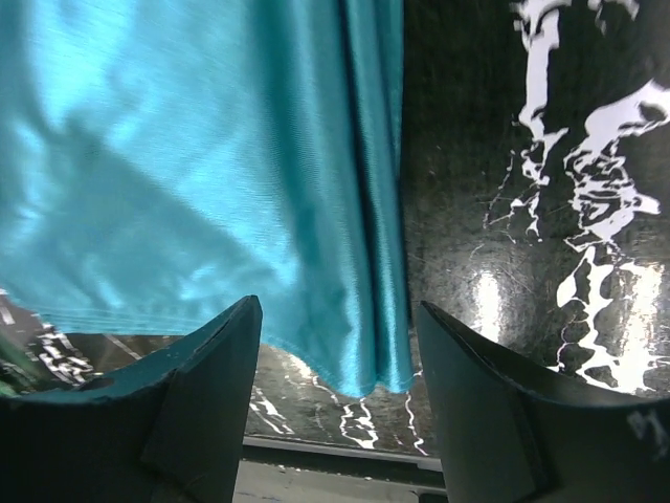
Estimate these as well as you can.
sensor-to-spot at <598, 349> distance (cm): 17.3
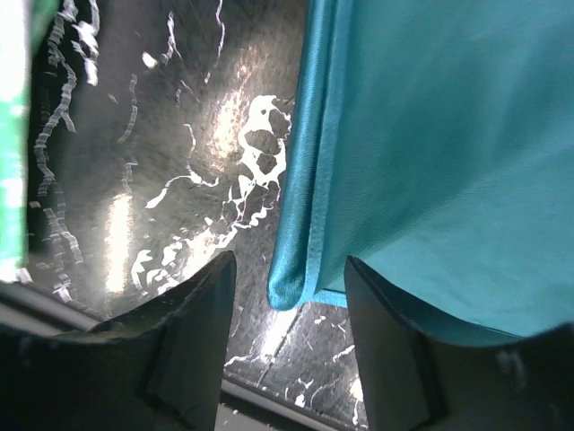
sensor-to-spot at <412, 80> distance (cm): 13.5
